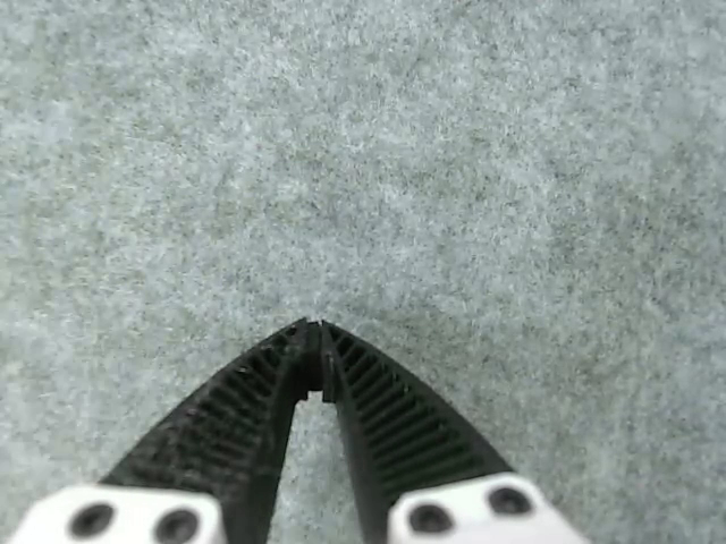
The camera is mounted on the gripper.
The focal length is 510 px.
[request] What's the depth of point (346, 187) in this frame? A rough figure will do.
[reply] About 15 centimetres from the camera.
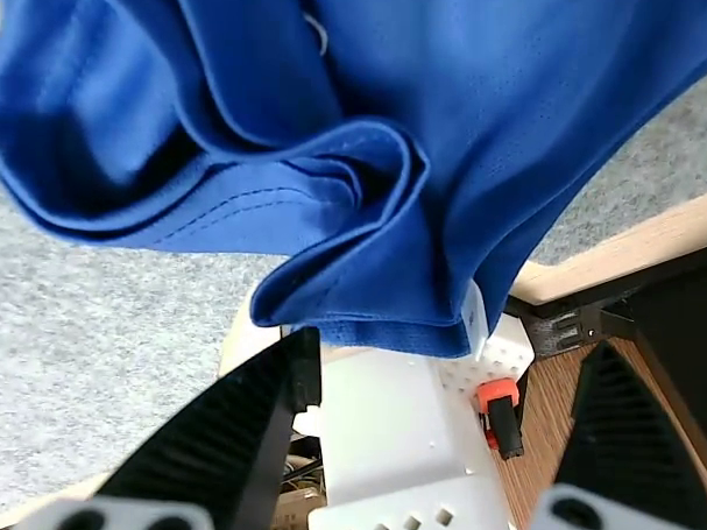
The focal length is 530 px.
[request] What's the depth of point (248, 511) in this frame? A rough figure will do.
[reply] About 9 centimetres from the camera.
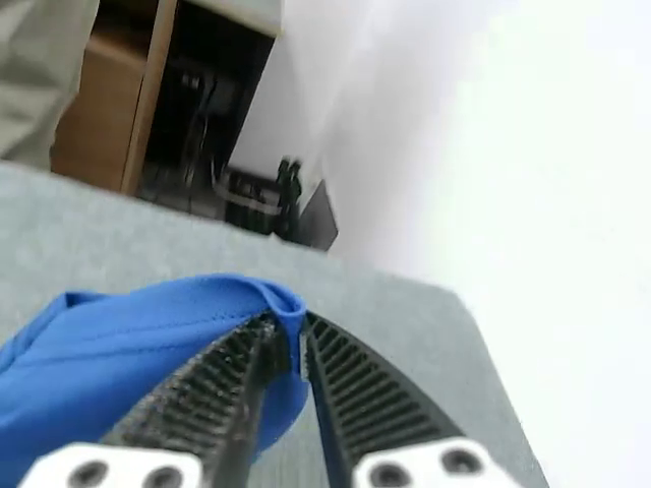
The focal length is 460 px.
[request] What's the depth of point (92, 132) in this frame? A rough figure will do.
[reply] About 112 centimetres from the camera.
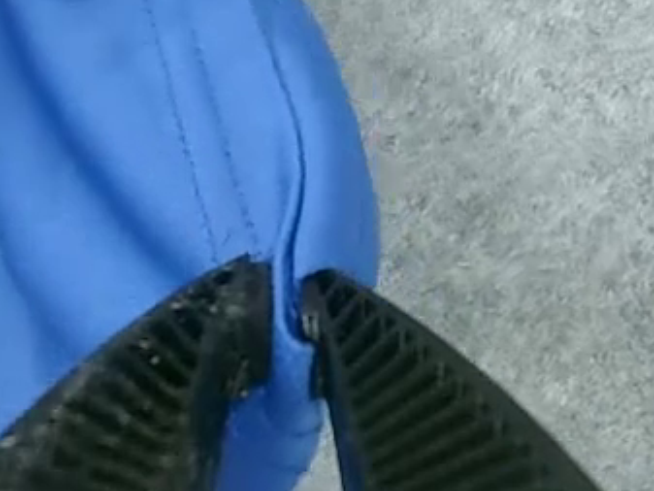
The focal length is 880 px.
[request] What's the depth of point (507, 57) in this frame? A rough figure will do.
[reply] About 25 centimetres from the camera.
